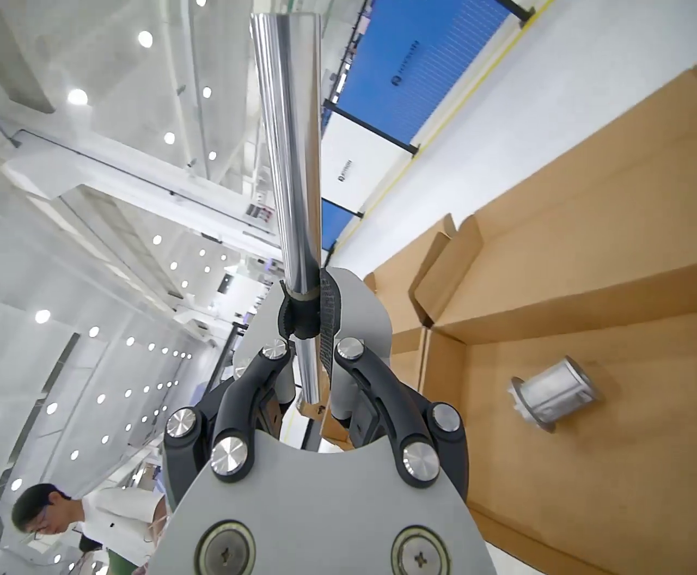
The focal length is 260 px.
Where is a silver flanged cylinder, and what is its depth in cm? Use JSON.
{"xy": [552, 393], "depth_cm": 21.8}
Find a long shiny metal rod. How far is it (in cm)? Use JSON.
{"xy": [288, 157], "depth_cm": 8.0}
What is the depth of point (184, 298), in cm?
562.8
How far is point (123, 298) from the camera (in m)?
4.699
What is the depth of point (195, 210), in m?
3.790
